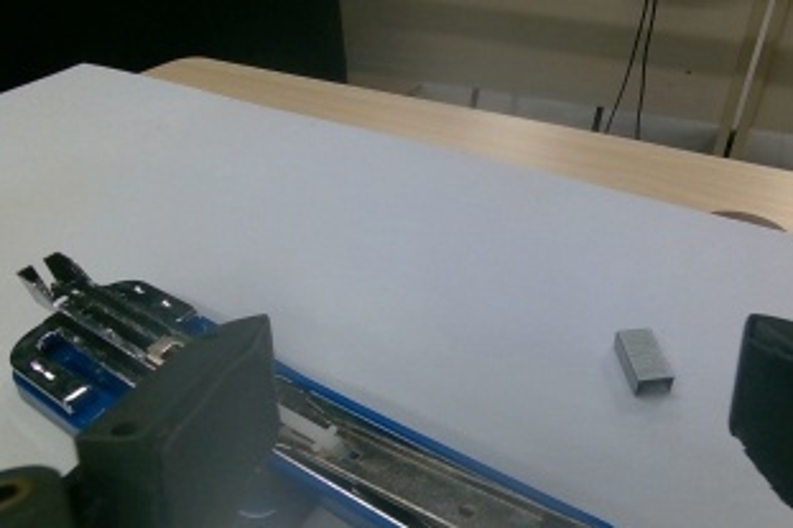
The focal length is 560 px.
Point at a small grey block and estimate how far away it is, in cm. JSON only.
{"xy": [646, 366], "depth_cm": 18.7}
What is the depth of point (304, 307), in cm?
22.9
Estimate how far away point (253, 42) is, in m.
1.015
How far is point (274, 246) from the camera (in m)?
0.263
